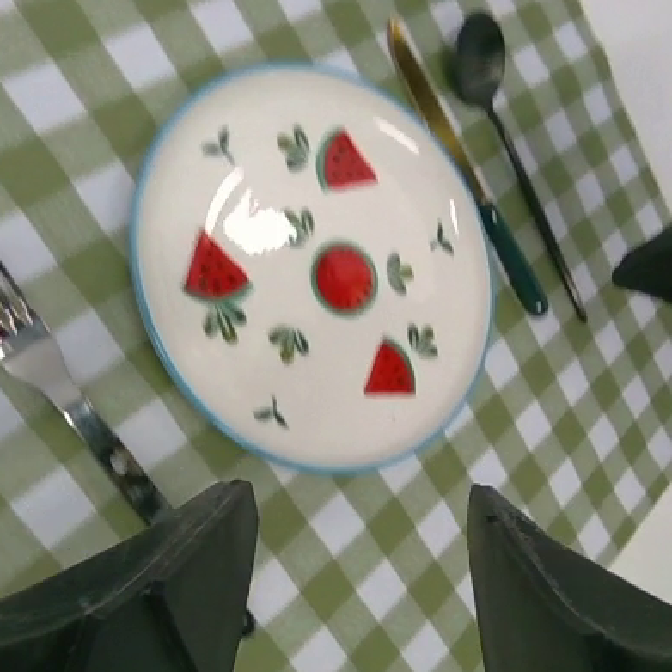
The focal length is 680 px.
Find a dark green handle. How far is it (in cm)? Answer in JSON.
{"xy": [519, 274], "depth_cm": 42.6}
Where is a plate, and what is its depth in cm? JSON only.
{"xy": [313, 274], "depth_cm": 34.6}
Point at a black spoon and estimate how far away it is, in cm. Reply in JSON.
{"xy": [478, 64], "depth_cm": 40.8}
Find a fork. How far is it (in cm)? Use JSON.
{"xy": [19, 342], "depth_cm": 27.4}
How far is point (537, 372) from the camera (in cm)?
44.1
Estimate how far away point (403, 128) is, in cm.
37.0
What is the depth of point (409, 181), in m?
0.38
